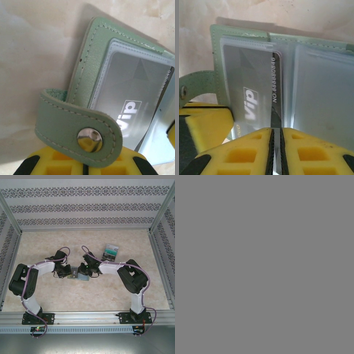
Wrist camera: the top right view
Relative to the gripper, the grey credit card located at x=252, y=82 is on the left.
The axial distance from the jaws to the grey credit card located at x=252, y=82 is 0.035 metres.
